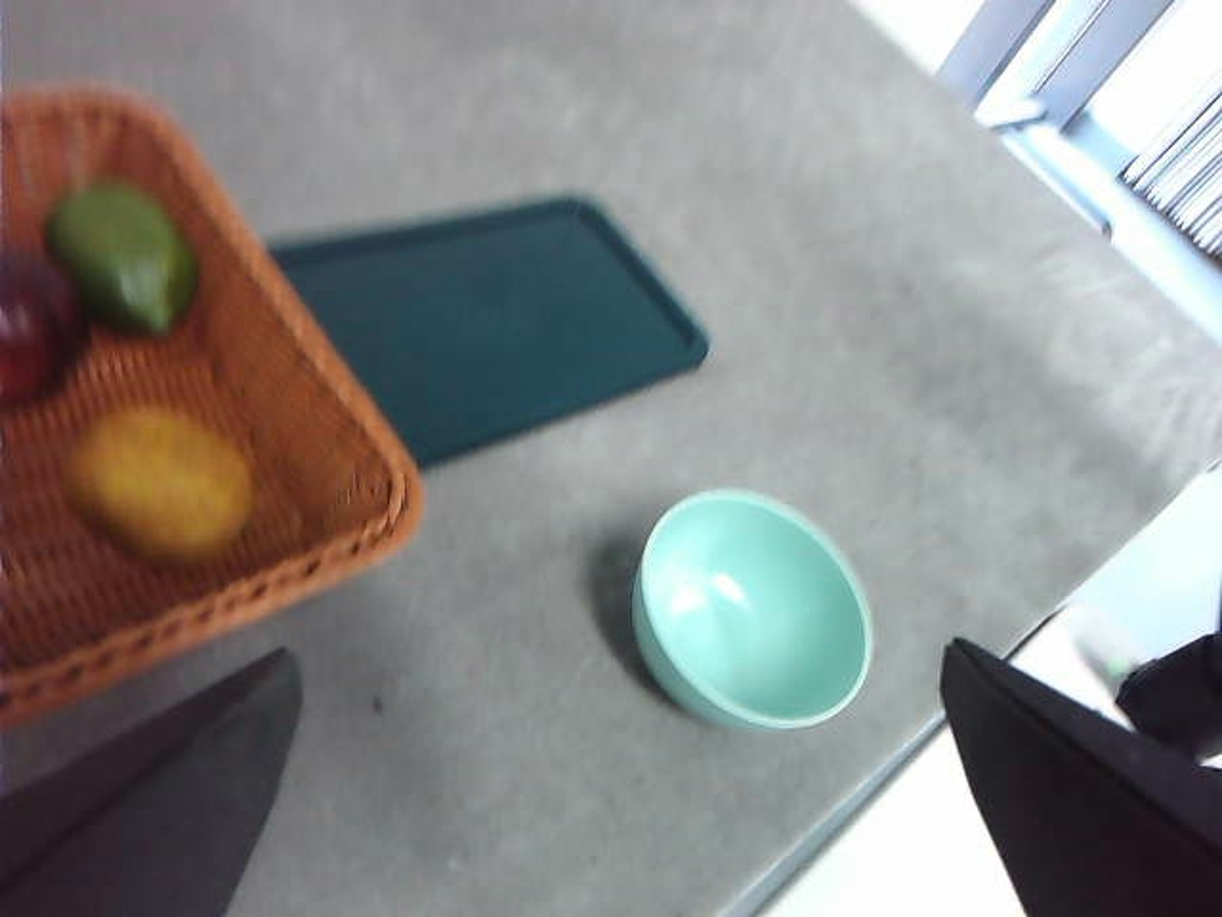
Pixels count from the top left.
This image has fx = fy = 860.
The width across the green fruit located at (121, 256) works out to 5.0 cm.
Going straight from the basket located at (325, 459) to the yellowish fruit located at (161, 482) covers 6.9 cm.
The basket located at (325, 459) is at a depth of 38.4 cm.
